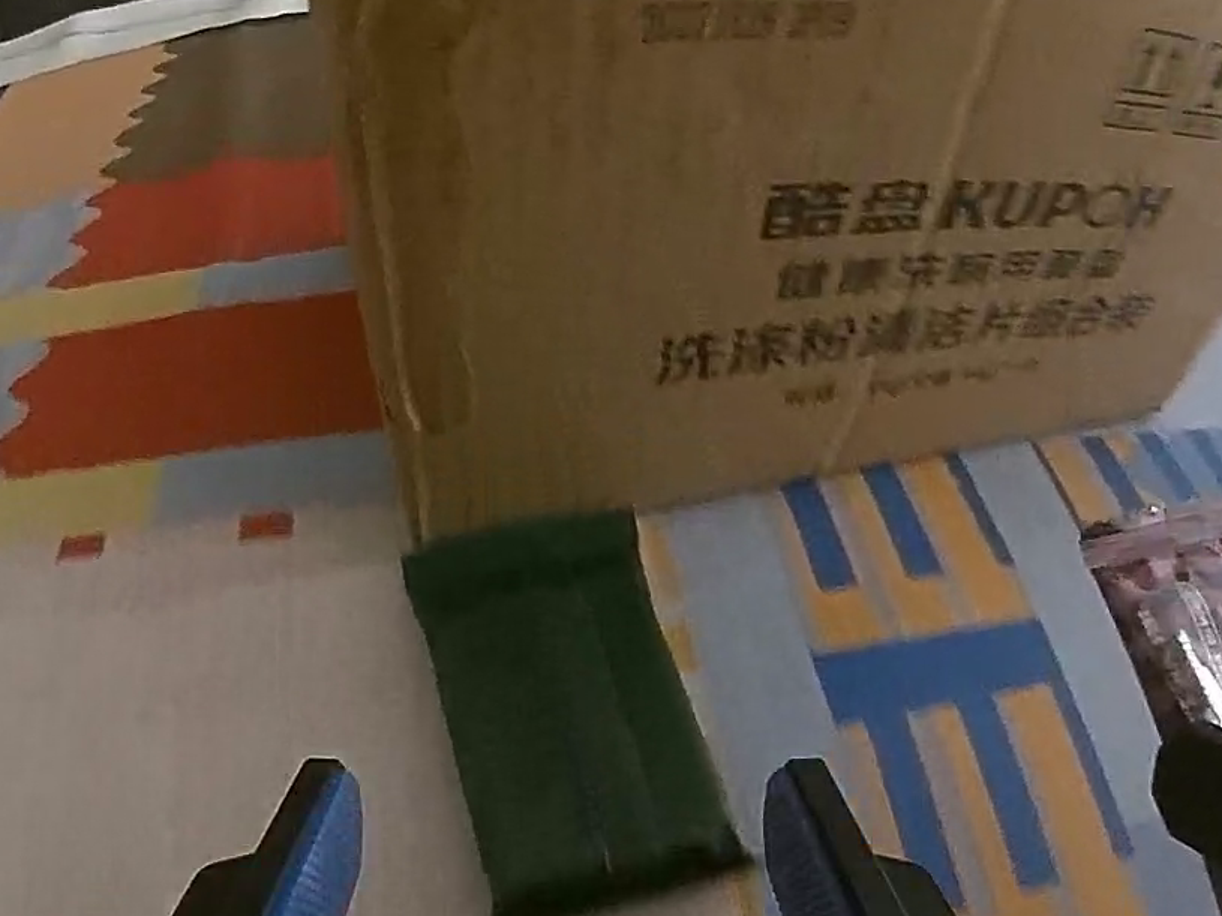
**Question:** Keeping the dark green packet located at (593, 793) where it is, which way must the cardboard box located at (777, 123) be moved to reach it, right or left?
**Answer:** left

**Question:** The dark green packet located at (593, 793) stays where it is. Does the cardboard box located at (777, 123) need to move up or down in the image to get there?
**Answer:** down

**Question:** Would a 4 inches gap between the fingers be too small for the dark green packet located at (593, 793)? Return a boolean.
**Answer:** False

